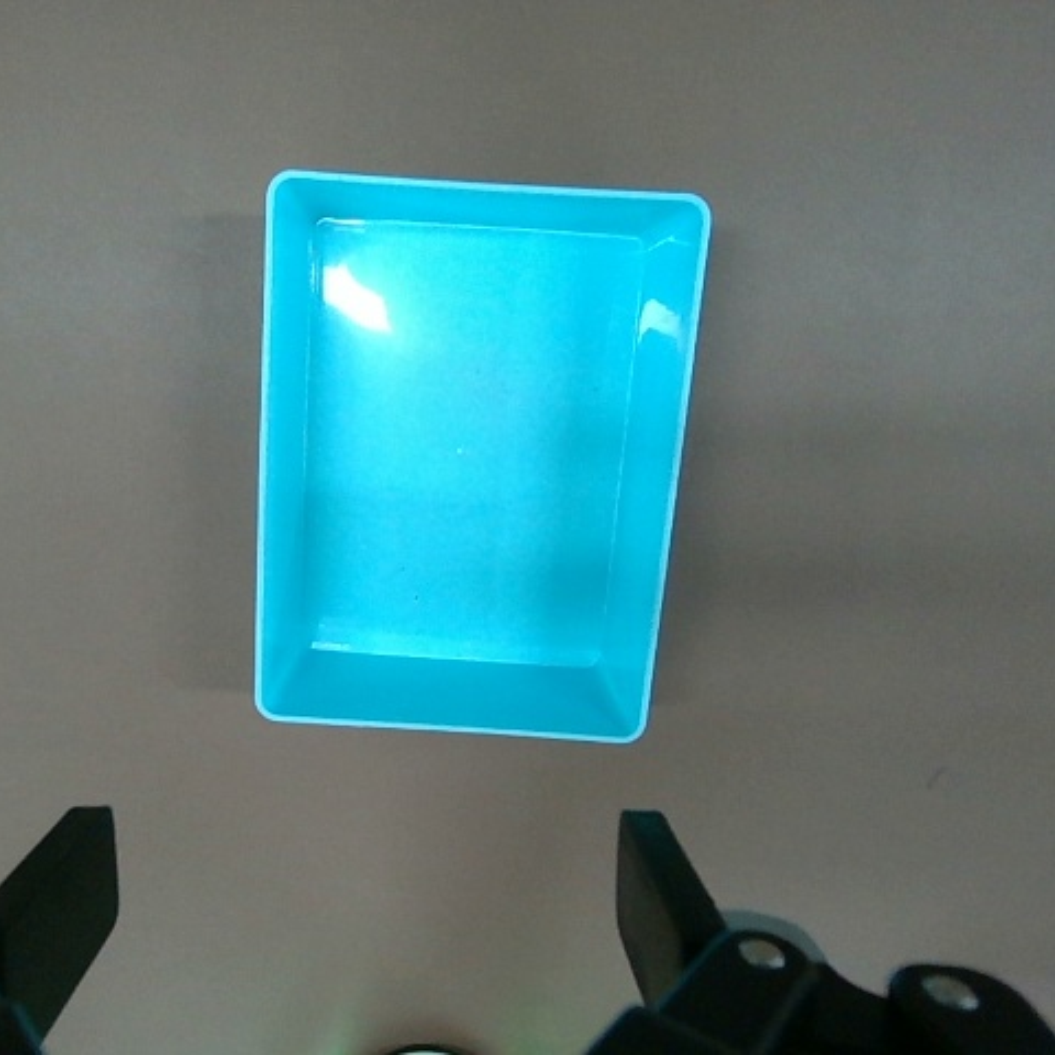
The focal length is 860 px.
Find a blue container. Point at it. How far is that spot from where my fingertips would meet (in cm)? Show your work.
Where the fingertips would meet: at (366, 859), depth ~ 16.4 cm
Blue container: at (480, 350), depth ~ 57.6 cm
Forward = object depth - fingertip depth = 57.6 - 16.4 = 41.2 cm
Right of the fingertips ~ 5.1 cm
Down from the fingertips ~ -18.8 cm
Straight-line distance = sqrt(forward**2 + right**2 + down**2) = sqrt(41.2**2 + 5.1**2 + (-18.8)**2) = 45.6 cm
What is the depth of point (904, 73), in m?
0.537
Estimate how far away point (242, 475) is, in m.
0.596
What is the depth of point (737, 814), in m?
0.644
